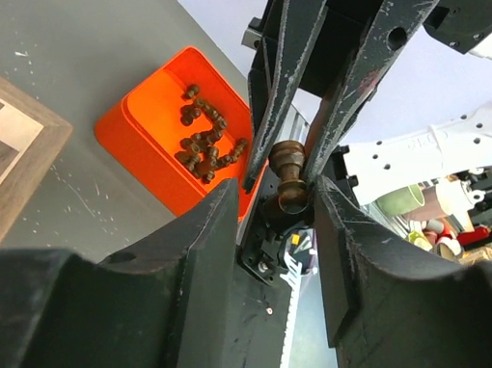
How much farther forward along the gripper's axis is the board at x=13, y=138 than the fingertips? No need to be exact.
Approximately 11 centimetres.
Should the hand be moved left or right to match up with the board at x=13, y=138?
My answer: left.
